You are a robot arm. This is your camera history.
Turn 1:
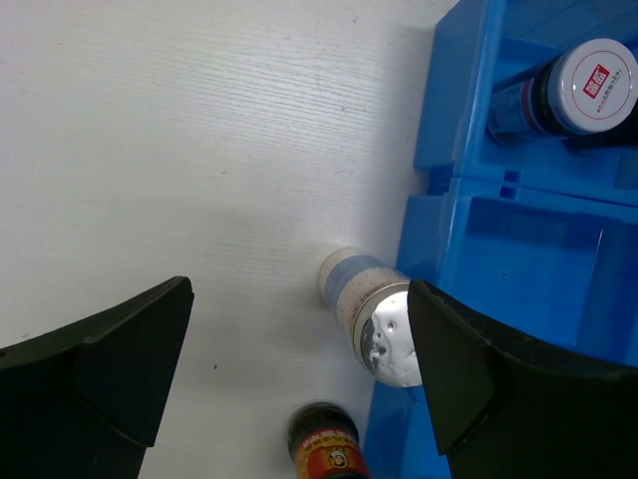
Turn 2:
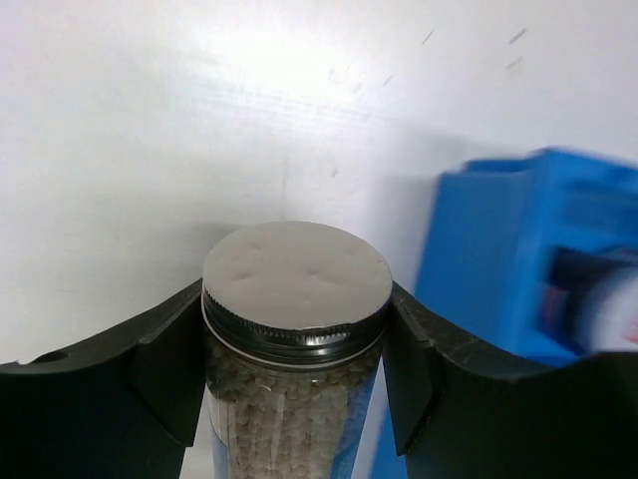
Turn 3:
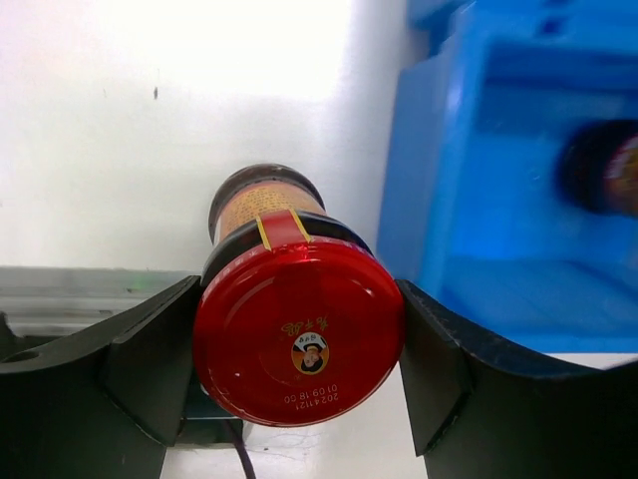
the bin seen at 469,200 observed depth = 285 mm
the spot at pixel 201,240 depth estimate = 276 mm
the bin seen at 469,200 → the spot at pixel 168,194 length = 212 mm
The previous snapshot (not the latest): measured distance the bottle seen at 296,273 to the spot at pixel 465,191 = 149 mm
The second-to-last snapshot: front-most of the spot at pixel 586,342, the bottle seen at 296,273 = the bottle seen at 296,273
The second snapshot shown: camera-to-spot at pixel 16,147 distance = 223 mm
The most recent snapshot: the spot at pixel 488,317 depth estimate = 212 mm
